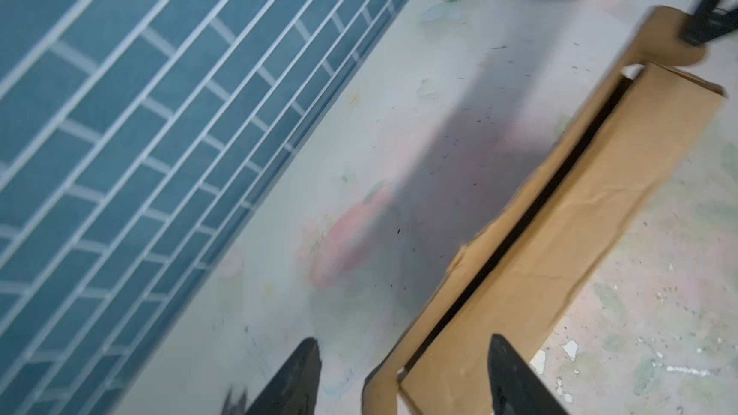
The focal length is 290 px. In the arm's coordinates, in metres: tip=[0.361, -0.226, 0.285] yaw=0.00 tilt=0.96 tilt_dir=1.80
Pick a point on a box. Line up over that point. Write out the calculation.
Box: at (518, 273)
Where the gripper would land: (447, 341)
Error right in the picture ≈ 0.050 m
Error up in the picture ≈ 0.037 m
Picture right, in the arm's axes = (cos(yaw), sin(yaw)) = (cos(0.00), sin(0.00)) = (1.000, 0.000)
Picture up, in the arm's axes = (-sin(yaw), cos(yaw)) = (0.000, 1.000)
Move = error right × picture right + error up × picture up = 0.050 × (1.000, 0.000) + 0.037 × (0.000, 1.000) = (0.050, 0.037) m
Target = tip + move = (0.361, -0.226) + (0.050, 0.037) = (0.411, -0.189) m
Length of the move = √(0.050² + 0.037²) = 0.062 m
Lined up before moving (within 0.02 m)? 0.062 ≥ 0.02, so no
